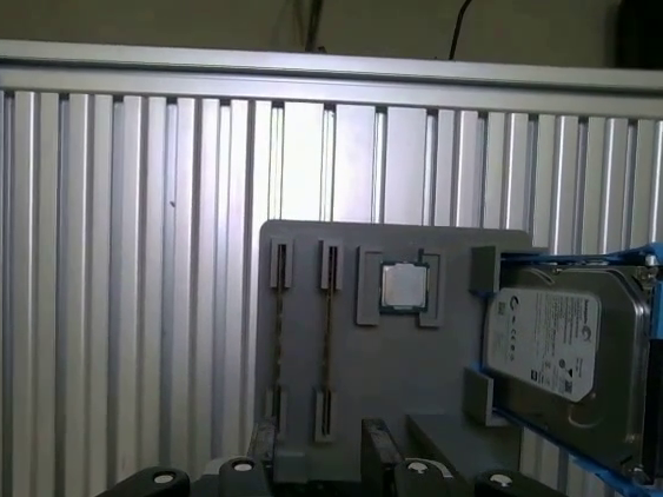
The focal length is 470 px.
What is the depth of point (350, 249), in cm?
34.5
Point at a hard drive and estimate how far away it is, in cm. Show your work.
Location: (570, 346)
Edge pixels: (572, 264), (572, 450)
Size in the image = 450 - 264 = 186 px
Real size ≈ 10.1 cm
Depth = focal length × real size / size in the image = 470 × 10.1 / 186 = 25.5 cm
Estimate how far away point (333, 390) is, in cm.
34.0
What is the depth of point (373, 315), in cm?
33.9
